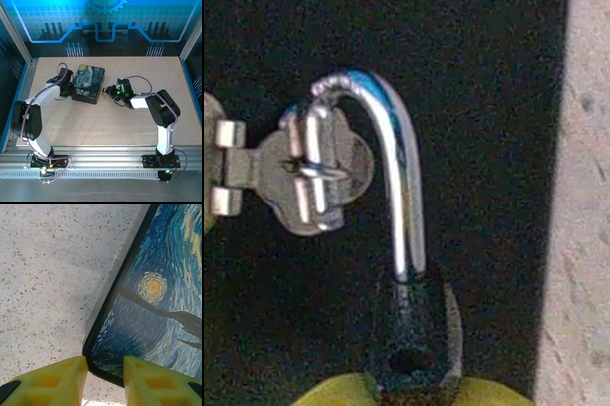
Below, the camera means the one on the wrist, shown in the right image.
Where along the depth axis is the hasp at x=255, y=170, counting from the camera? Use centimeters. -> Roughly 10.8 cm.
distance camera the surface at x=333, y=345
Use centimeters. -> I'd say 13.0 cm.
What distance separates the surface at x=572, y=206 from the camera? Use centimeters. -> It's roughly 15.0 cm from the lens.
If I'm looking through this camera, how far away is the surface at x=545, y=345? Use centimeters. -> Depth: 15.7 cm.
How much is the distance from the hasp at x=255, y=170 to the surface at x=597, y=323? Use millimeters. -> That's roughly 77 mm.
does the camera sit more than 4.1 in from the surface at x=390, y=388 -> No.
